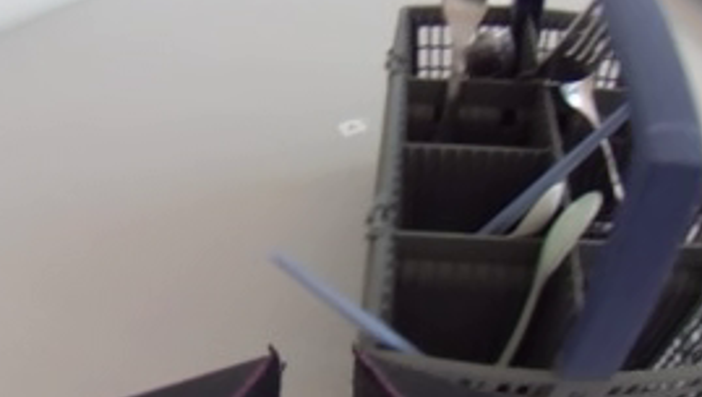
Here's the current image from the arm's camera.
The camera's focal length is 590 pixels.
- I'm checking: the spot at column 58, row 246 further than 10 inches from the camera?
- yep
- Give me the range from the camera to the spot at column 43, row 348.
- 12.8 inches
- Judging by depth only, is the spot at column 283, row 233 nearer to the viewer than the spot at column 343, row 351?
- nope
- From the camera, how far is the spot at column 450, row 257?
- 8.4 inches
- So how far away from us is the spot at column 69, row 351 in this picture?
- 12.8 inches
- Is the separation between the spot at column 14, row 335 and the camera under 6 inches?
- nope
- Not the pixel distance, the real one: how far is the spot at column 283, row 233 from the spot at column 450, row 257?
- 7.1 inches
